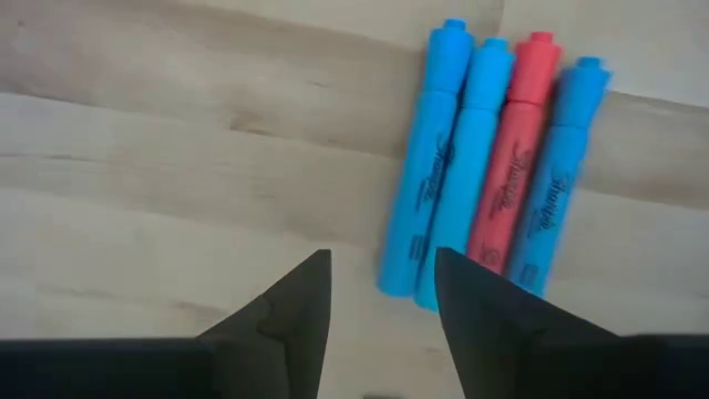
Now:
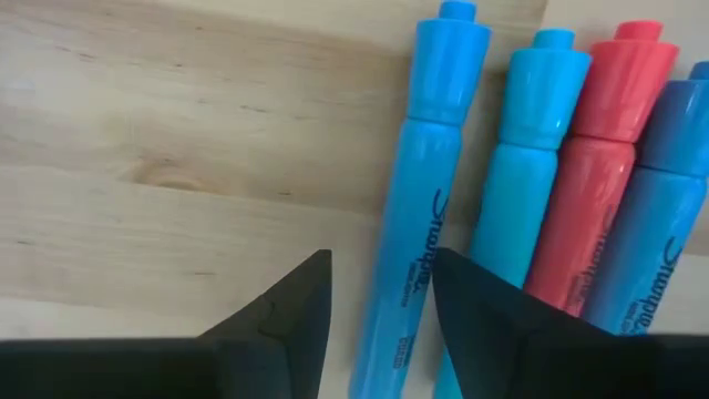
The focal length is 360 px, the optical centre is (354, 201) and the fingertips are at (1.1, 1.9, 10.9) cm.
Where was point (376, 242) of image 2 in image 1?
[398, 170]
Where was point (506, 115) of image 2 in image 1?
[467, 89]
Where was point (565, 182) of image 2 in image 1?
[503, 130]
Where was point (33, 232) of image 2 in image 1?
[150, 161]
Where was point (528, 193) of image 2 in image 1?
[480, 138]
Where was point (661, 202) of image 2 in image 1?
[559, 141]
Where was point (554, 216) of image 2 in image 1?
[496, 153]
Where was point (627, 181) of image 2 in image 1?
[538, 129]
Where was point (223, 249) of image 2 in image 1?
[286, 178]
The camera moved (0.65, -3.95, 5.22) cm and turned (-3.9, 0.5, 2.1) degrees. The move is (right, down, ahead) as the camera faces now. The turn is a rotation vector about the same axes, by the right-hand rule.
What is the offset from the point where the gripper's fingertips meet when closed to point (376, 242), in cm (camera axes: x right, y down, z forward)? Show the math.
Match in image 1: (398, 170)
Lens distortion: small
With the camera's turn undone = (398, 170) rotated by (3.9, -0.5, -2.1) degrees = (394, 144)
Parallax in y = 144 − 242 = -98 px
Pixels from centre = 144 − 201 = -57 px
Depth = (focal length × move down − pixels from centre × move ahead) ÷ parallax = (360 × (-3.95) − (-57) × 5.22) ÷ (-98) = (-1422 − (-297.54)) ÷ (-98) = -1124.46 ÷ (-98) = 11.5 cm
Right of the camera = (x − centre x) × depth ÷ focal length = (376 − 354) × 11.5 ÷ 360 = 0.7 cm
Down from the camera = (y − centre y) × depth ÷ focal length = (242 − 201) × 11.5 ÷ 360 = 1.3 cm
From the fingertips = (right, down, depth) − fingertips = (0.7, 1.3, 11.5) − (1.1, 1.9, 10.9) = (-0.4, -0.6, 0.6) cm
If I closed now, would that point be between the fingertips? maybe
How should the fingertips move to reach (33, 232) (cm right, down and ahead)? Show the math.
Match in image 1: (150, 161)
Lens distortion: small
With the camera's turn undone = (150, 161) rotated by (3.9, -0.5, -2.1) degrees = (142, 143)
Parallax in x = 142 − 33 = 109 px
Pixels from centre = 142 − 354 = -212 px
Depth = (focal length × move right − pixels from centre × move ahead) ÷ parallax = (360 × 0.65 − (-212) × 5.22) ÷ 109 = (234 − (-1106.64)) ÷ 109 = 1340.64 ÷ 109 = 12.3 cm
Right of the camera = (x − centre x) × depth ÷ focal length = (33 − 354) × 12.3 ÷ 360 = -11.0 cm
Down from the camera = (y − centre y) × depth ÷ focal length = (232 − 201) × 12.3 ÷ 360 = 1.1 cm
From the fingertips = (right, down, depth) − fingertips = (-11.0, 1.1, 12.3) − (1.1, 1.9, 10.9) = (-12.1, -0.8, 1.4) cm
If I closed now, would that point be between the fingertips? no
